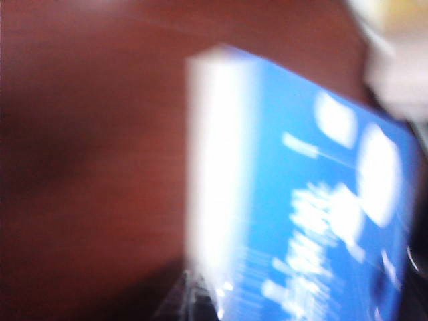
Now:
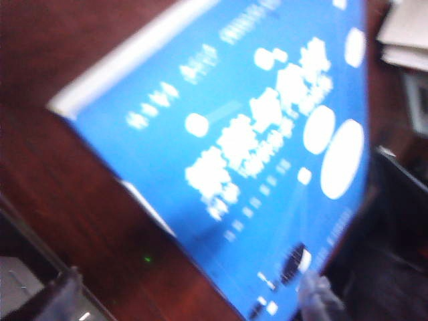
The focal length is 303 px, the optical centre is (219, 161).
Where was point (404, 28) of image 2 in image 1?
[403, 74]
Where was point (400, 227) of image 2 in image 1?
out of view
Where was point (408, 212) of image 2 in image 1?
out of view
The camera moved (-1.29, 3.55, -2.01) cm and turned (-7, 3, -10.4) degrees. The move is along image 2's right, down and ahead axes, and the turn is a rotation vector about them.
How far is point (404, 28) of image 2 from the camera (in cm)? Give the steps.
Match in image 1: (403, 74)
Lens distortion: small
Without the rotation = (403, 74) rotated by (7, -3, 10.4) degrees = (404, 70)
Disparity in y = 70 - 28 = 42 px
Pixels from centre = 70 - 161 = -91 px
Depth = (focal length × move down - pixels from centre × move ahead) / disparity = (303 × 3.55 - (-91) × (-2.01)) / 42 = (1075.65 - 182.91) / 42 = 892.74 / 42 = 21.3 cm
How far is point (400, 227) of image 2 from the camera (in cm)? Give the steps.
Match in image 1: out of view, so can't triangulate
Depth by eye ≈ 24.4 cm
